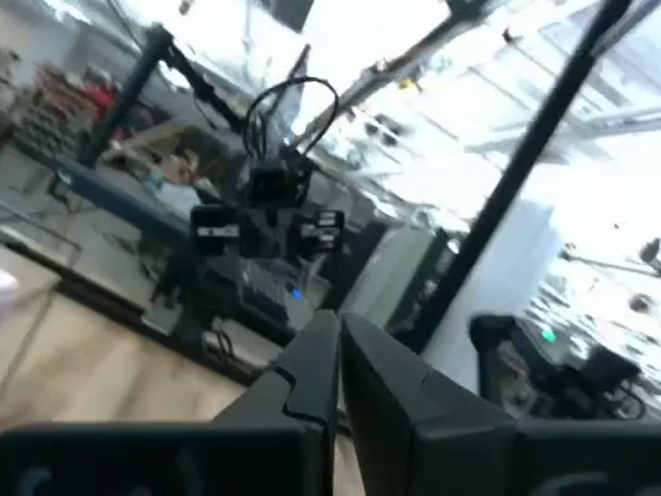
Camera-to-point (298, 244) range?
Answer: 53.7 cm
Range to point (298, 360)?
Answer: 7.7 cm
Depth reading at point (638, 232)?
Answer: 386.1 cm
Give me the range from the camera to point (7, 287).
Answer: 23.2 cm
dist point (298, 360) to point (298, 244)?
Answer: 46.2 cm
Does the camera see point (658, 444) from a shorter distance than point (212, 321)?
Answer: yes
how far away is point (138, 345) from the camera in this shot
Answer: 64.8 cm
